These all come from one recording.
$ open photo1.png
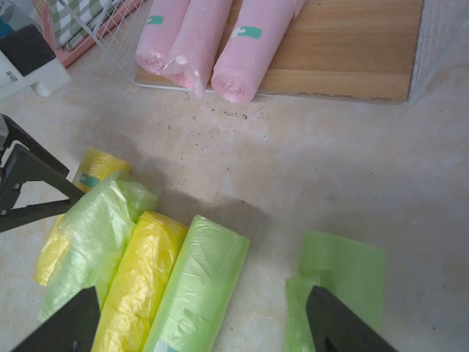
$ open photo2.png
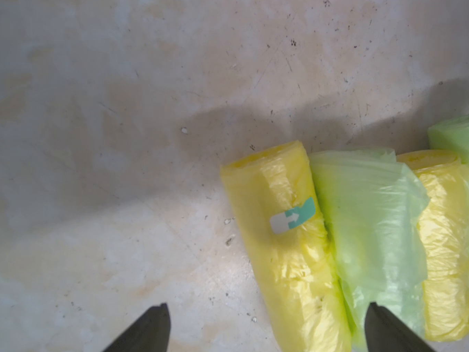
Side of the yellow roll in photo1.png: left.
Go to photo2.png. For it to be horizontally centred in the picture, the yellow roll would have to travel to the left.
